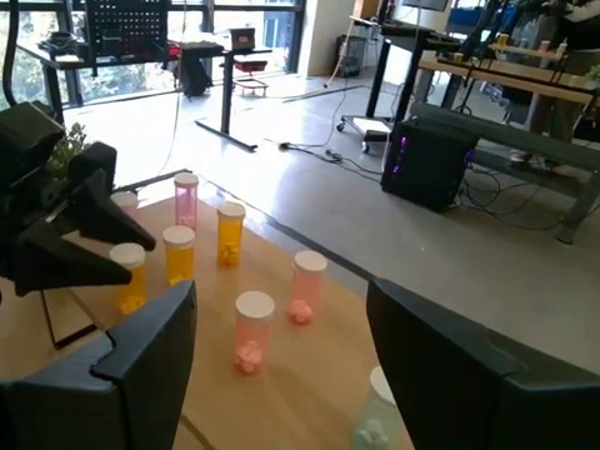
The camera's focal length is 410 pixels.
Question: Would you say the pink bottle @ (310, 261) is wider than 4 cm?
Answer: No

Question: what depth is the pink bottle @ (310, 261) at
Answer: 319 mm

